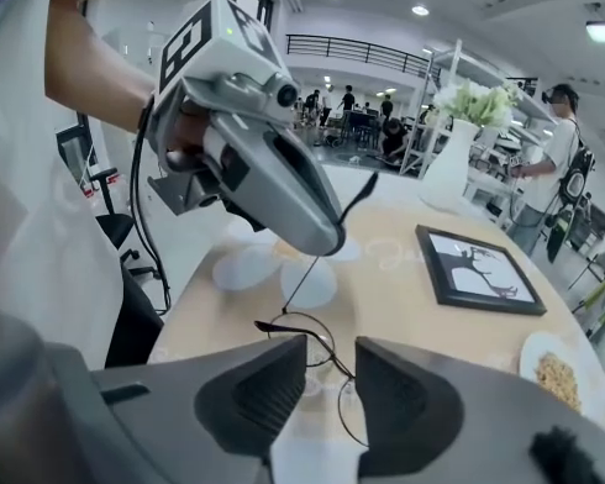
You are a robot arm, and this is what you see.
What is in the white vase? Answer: Pale flowers with green leaves are in the white vase.
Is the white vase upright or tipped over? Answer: The white vase is upright.
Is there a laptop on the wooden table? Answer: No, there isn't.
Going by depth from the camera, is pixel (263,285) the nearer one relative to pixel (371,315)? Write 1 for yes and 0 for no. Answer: 0
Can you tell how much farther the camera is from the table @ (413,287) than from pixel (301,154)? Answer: Around 4.7 cm
